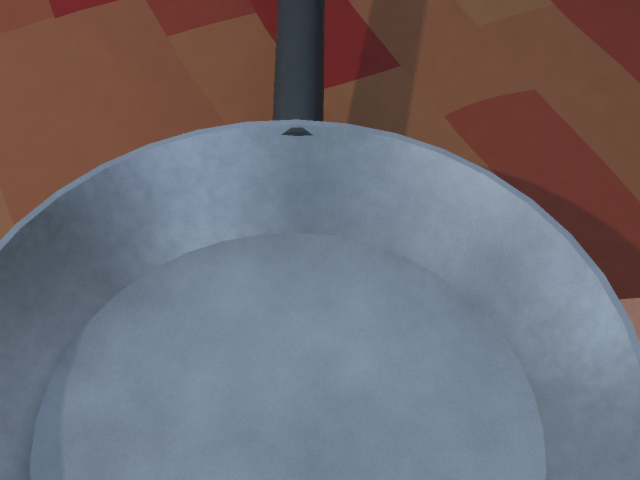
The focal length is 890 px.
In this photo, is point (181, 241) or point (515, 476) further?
point (181, 241)

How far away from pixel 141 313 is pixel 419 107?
0.587 ft

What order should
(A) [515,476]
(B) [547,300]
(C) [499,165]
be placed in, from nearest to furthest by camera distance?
(A) [515,476], (B) [547,300], (C) [499,165]

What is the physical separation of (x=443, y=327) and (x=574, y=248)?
0.199ft

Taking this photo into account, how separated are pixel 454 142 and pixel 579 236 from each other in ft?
0.25

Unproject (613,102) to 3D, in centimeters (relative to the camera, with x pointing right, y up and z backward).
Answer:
(14.9, 7.0, -45.2)

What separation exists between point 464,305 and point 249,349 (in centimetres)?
8.9

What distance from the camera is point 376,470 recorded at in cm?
31.6

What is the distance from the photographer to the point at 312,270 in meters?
0.37

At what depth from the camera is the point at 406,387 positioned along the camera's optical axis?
0.34 metres

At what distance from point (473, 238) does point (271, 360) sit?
9.5cm

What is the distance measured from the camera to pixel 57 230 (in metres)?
0.34

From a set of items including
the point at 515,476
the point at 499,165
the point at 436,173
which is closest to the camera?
the point at 515,476

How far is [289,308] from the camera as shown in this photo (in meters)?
0.36

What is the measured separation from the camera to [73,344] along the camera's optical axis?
348 mm

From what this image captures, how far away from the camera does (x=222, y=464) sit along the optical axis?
31.7 cm

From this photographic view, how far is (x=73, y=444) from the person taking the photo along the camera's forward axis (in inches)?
12.63

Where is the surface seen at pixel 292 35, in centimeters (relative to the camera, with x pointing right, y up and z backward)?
(-1.2, 9.0, -39.5)

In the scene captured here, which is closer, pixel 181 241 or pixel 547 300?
pixel 547 300

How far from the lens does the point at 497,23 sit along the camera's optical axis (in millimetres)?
492

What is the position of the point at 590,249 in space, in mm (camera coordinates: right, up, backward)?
(118, -4, -390)

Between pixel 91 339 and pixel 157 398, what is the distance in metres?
0.04

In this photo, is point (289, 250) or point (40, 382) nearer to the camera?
point (40, 382)
